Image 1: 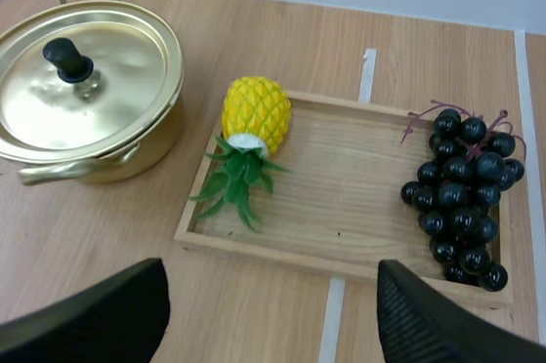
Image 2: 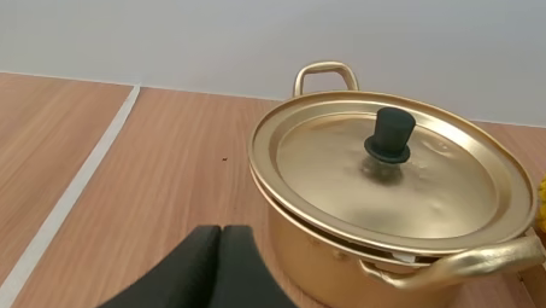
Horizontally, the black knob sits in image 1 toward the left.
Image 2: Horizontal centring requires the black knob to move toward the left.
